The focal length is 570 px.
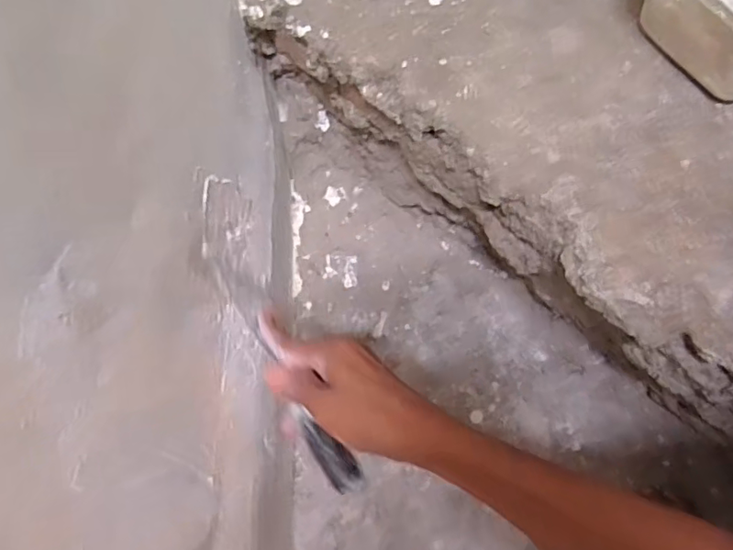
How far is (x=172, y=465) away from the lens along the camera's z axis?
37.1 centimetres

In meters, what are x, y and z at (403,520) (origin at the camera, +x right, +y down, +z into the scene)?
(0.041, 0.238, 0.566)

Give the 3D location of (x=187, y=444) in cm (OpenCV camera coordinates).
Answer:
(-11.0, 10.7, 39.3)

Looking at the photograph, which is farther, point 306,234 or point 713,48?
point 306,234

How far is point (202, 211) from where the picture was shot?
0.44 meters

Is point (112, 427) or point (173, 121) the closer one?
point (112, 427)

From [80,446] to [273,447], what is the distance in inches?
9.74

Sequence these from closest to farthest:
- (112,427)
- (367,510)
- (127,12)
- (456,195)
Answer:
(112,427) → (127,12) → (456,195) → (367,510)

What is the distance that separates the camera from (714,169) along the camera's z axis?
416mm

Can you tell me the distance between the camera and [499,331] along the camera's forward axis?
0.60 m

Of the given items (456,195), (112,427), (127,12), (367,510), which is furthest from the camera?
(367,510)

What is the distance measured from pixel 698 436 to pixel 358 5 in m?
0.53

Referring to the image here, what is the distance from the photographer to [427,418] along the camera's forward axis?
1.224ft

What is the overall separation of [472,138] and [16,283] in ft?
1.04

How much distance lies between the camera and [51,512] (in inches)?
10.72

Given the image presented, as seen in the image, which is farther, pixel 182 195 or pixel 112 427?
pixel 182 195

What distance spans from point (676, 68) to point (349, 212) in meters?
0.37

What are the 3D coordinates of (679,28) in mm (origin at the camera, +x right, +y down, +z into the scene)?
(255, -202, 417)

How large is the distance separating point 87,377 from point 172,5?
10.16 inches

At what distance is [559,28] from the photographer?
1.553 feet

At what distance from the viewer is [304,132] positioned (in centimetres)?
65.0

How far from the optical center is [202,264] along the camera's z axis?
43.4 cm

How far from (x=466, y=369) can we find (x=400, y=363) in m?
0.07
